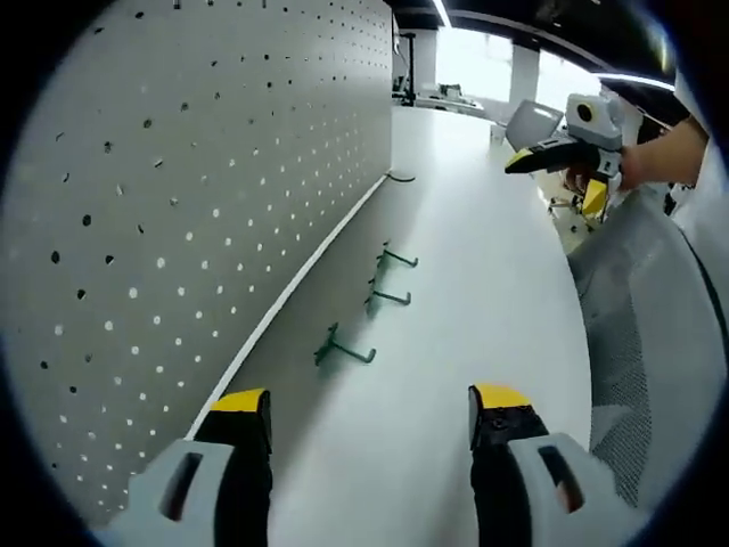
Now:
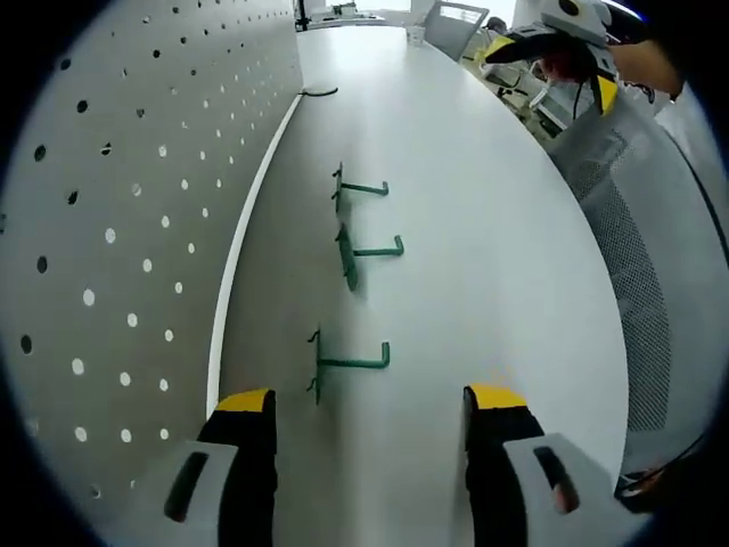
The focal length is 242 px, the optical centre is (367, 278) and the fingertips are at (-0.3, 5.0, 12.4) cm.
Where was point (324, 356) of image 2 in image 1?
[333, 340]
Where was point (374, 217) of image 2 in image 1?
[399, 277]
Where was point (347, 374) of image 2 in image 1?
[343, 356]
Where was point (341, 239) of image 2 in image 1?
[372, 282]
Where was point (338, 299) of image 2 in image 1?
[356, 314]
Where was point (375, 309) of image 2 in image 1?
[376, 328]
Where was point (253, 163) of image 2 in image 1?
[327, 225]
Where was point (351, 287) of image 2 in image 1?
[367, 311]
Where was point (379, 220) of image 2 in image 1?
[402, 280]
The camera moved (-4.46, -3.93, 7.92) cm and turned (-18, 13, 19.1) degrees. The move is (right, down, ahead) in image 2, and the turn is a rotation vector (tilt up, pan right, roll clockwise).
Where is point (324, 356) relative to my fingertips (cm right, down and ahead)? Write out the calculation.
Match in image 1: (333, 340)
Lens distortion: small
With the camera's turn undone = (333, 340) rotated by (18, -13, -19.1) degrees = (288, 282)
Disparity in y = 282 − 356 = -74 px
Pixels from centre = 282 − 278 = 4 px
Depth = (focal length × move down − pixels from centre × move ahead) / disparity = (242 × (-3.93) − 4 × 7.92) / (-74) = (-951.06 − 31.68) / (-74) = -982.74 / (-74) = 13.3 cm
Right of the camera ≈ -2.5 cm
Down from the camera ≈ 4.5 cm
Offset = (right, down, depth) − fingertips = (-2.5, 4.5, 13.3) − (-0.3, 5.0, 12.4) = (-2.2, -0.5, 0.9) cm
If I closed now, would that point be between the fingertips? maybe
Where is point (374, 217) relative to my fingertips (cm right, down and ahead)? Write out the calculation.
Match in image 1: (399, 277)
Lens distortion: small
With the camera's turn undone = (399, 277) rotated by (18, -13, -19.1) degrees = (329, 198)
Disparity in x = 329 − 374 = -45 px
Pixels from centre = 329 − 367 = -38 px
Depth = (focal length × move right − pixels from centre × move ahead) / disparity = (242 × (-4.46) − (-38) × 7.92) / (-45) = (-1079.32 − (-300.96)) / (-45) = -778.36 / (-45) = 17.3 cm
Right of the camera = (x − centre x) × depth / focal length = (374 − 367) × 17.3 / 242 = 0.5 cm
Down from the camera = (y − centre y) × depth / focal length = (217 − 278) × 17.3 / 242 = -4.4 cm
Offset = (right, down, depth) − fingertips = (0.5, -4.4, 17.3) − (-0.3, 5.0, 12.4) = (0.8, -9.4, 4.9) cm
If I closed now, would that point be between the fingertips? no
